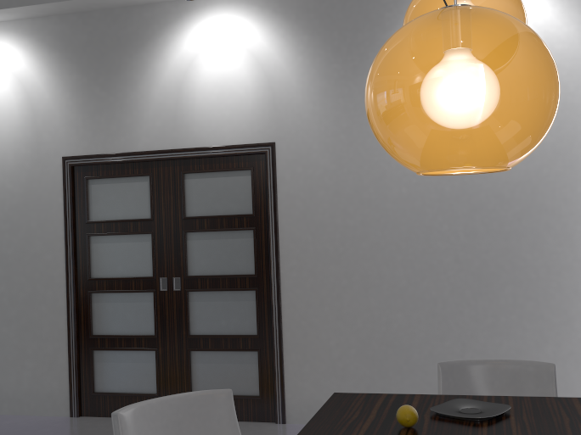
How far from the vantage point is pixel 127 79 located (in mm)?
5834

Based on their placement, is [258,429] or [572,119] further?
[258,429]

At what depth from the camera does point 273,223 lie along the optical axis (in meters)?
5.53

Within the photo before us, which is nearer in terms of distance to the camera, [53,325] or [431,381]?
[431,381]

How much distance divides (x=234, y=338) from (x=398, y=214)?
1.54 meters

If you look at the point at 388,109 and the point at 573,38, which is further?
the point at 573,38

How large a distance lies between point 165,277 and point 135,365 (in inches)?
29.0

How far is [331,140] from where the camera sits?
5424mm

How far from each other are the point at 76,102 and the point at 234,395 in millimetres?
2604

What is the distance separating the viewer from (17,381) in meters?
6.07

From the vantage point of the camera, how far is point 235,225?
18.5ft

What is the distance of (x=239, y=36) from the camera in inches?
221

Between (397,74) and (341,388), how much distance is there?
4359mm

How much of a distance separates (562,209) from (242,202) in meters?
2.26

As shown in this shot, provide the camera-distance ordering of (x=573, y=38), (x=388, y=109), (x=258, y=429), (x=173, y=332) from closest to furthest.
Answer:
1. (x=388, y=109)
2. (x=573, y=38)
3. (x=258, y=429)
4. (x=173, y=332)

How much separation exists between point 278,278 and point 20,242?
7.13ft

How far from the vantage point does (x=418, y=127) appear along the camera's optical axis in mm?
1302

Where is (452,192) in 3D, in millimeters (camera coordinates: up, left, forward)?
(176, -1118, 5210)

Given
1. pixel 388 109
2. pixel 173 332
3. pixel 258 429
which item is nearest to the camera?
pixel 388 109

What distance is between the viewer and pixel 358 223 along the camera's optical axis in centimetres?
538

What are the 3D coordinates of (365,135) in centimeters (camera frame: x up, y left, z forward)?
(59, -54, 536)

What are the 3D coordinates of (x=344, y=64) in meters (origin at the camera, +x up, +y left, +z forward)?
(1.11, -0.39, 5.40)

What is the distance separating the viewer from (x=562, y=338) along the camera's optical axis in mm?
5030
